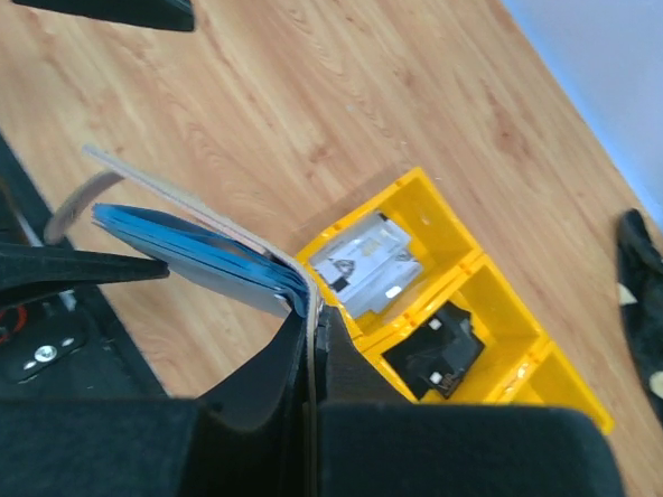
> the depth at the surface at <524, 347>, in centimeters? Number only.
51.7
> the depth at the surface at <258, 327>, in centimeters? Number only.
50.6
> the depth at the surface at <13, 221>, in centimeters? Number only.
35.4
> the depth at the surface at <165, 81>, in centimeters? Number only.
54.5
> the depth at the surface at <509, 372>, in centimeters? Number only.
49.5
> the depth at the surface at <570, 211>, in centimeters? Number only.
67.9
